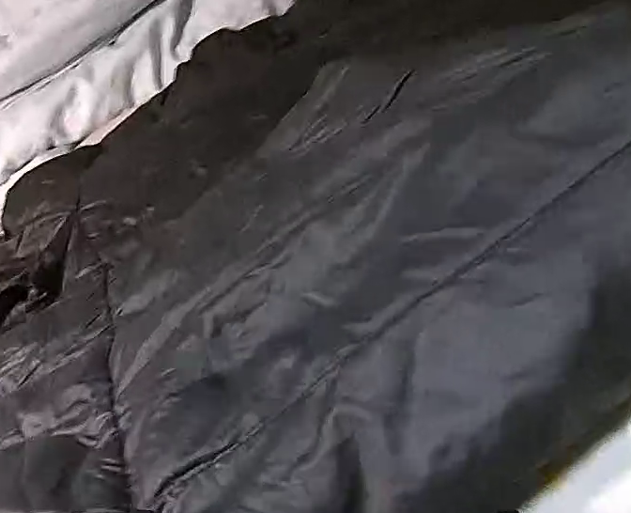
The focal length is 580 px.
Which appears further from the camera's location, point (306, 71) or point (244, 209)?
point (306, 71)

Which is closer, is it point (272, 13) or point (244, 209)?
point (244, 209)

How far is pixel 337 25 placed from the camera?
0.448m

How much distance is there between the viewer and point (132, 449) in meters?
0.134

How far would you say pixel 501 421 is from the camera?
0.332 feet

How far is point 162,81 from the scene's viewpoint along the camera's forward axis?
59.5 centimetres

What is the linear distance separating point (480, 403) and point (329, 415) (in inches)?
1.16

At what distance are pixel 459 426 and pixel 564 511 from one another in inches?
1.38

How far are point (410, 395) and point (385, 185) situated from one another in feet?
0.155

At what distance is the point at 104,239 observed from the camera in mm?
328

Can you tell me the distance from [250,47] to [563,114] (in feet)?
1.359

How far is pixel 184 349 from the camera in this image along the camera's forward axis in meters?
0.146

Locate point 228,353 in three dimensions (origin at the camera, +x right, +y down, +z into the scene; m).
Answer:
(-0.020, 0.023, 0.134)

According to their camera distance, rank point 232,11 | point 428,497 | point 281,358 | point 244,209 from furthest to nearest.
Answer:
point 232,11
point 244,209
point 281,358
point 428,497

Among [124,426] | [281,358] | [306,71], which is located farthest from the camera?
[306,71]

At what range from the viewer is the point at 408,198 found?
121 mm

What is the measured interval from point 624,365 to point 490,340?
0.102ft

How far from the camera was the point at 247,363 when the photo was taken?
0.128 meters

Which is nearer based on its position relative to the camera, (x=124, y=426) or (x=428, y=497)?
(x=428, y=497)

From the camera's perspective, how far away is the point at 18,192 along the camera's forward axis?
0.436m

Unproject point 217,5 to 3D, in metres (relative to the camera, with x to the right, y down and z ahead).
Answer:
(-0.106, -0.281, 0.591)

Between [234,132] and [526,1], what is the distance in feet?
0.704

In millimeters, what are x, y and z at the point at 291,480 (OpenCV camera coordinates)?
(-5, 43, 105)
